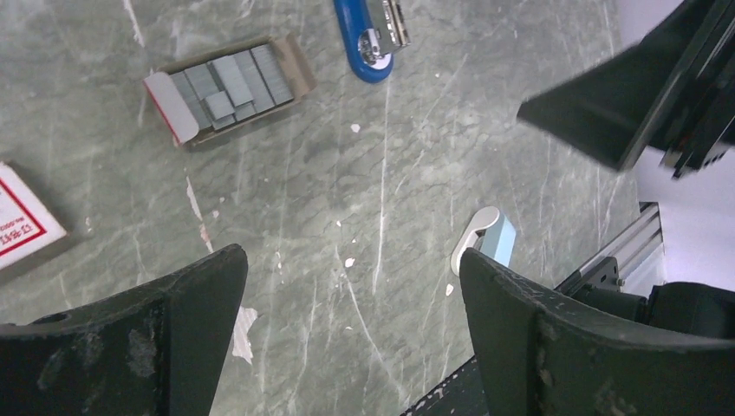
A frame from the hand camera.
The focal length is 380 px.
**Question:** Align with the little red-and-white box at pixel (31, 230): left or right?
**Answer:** Left.

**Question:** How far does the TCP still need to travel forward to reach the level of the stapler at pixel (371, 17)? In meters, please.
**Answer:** 0.178 m.

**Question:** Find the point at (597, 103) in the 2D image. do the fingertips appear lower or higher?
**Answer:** Lower.

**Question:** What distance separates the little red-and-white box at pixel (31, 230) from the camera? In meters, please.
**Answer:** 0.154 m.

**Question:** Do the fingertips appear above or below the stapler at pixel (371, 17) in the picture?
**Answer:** Below.

